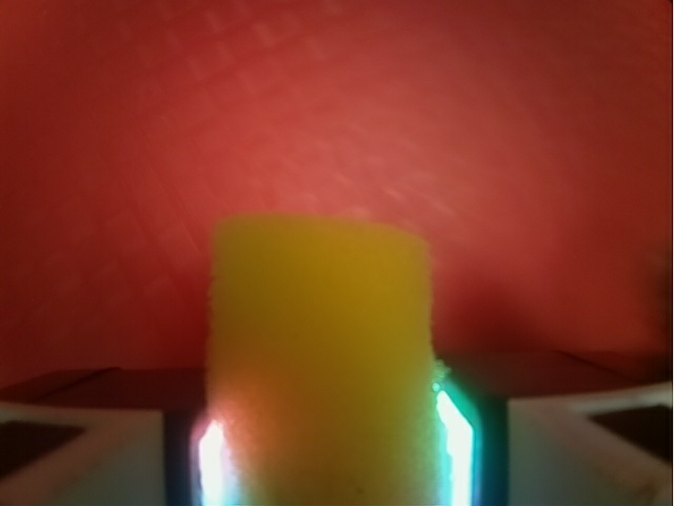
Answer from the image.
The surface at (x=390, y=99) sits 3.3 in from the camera.
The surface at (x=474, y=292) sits 3.3 in from the camera.
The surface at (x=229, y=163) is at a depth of 3.2 in.
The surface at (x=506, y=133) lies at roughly 3.4 in from the camera.
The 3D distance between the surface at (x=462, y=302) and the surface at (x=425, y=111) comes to 1.9 in.
